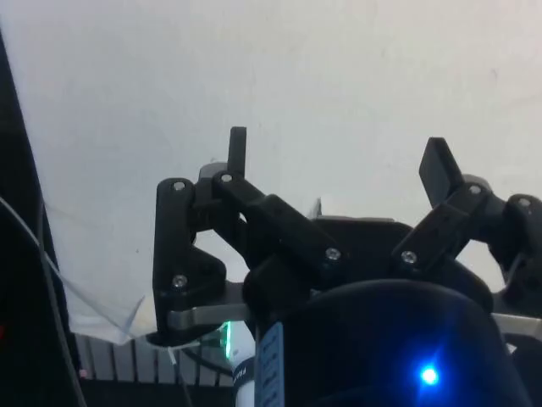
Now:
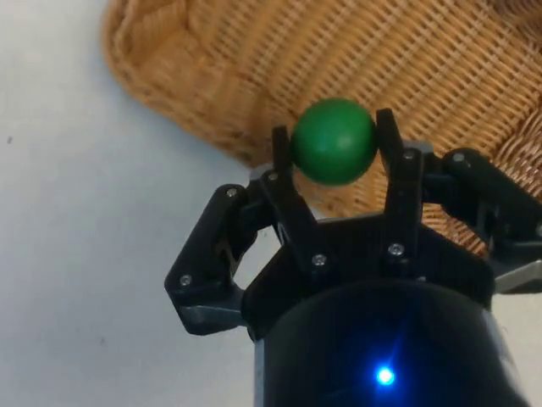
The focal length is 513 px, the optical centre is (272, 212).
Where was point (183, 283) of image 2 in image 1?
moved
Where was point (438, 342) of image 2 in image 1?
on the gripper
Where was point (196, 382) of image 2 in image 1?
[230, 46]
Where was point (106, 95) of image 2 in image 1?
out of view
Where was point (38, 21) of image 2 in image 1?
out of view
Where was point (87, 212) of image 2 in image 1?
out of view
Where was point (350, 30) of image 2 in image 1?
out of view
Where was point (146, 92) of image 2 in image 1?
out of view
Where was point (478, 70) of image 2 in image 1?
out of view
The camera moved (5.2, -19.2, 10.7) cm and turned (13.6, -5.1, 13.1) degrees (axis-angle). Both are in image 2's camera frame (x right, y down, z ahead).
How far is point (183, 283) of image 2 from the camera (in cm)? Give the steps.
In image 1: it moved, so can't triangulate
Depth ≈ 14.9 cm
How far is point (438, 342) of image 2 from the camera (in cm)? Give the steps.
In image 1: it moves with the camera, so can't triangulate
Depth ≈ 10.6 cm
